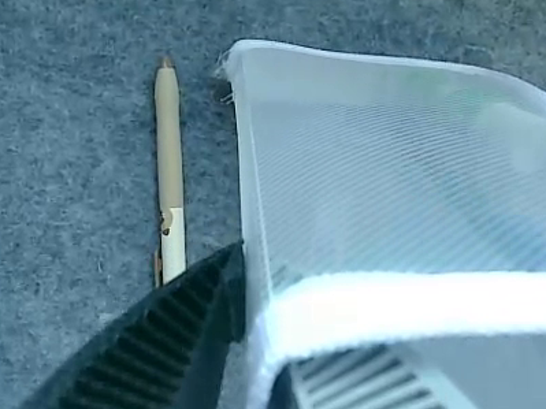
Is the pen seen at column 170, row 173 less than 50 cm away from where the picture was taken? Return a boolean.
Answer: true
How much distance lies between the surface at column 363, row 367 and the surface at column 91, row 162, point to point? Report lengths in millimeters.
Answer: 220 mm
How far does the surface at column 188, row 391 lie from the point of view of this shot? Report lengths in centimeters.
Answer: 9 cm
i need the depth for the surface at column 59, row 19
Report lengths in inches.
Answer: 11 in
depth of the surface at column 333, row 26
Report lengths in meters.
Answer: 0.29 m
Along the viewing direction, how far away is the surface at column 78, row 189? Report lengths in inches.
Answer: 11 in
